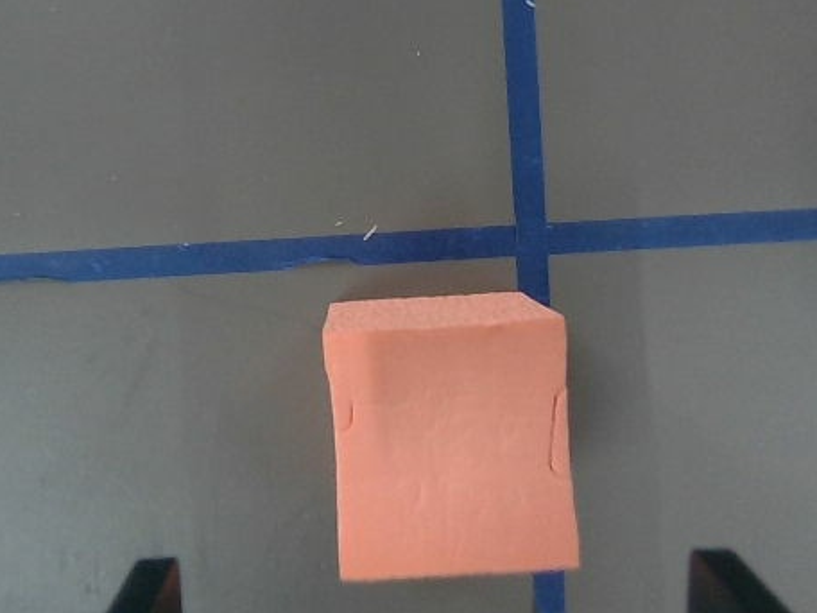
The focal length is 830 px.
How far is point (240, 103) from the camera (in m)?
0.252
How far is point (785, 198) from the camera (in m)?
0.254
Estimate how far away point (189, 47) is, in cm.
25.1
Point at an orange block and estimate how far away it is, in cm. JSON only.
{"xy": [448, 386], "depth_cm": 20.3}
